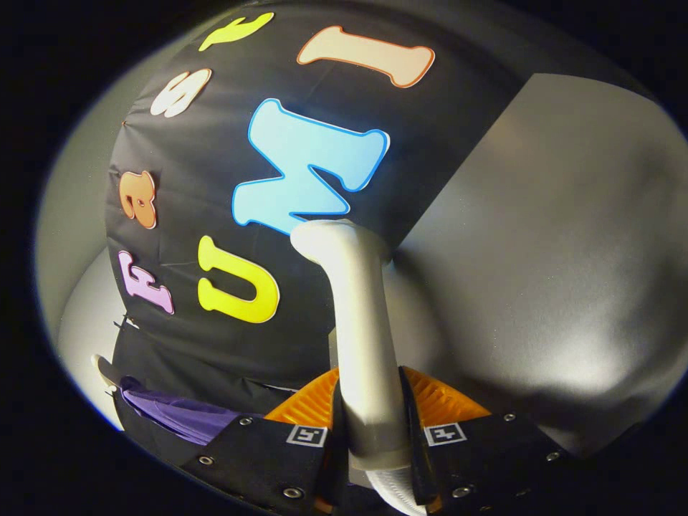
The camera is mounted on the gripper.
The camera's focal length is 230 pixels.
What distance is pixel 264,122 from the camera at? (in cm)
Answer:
About 40.2 cm
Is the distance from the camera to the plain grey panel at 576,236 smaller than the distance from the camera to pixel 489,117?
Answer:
Yes
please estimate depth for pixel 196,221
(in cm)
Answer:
About 56.0 cm
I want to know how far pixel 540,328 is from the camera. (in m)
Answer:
About 0.101 m
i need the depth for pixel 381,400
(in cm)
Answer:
About 9.3 cm
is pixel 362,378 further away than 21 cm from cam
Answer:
No
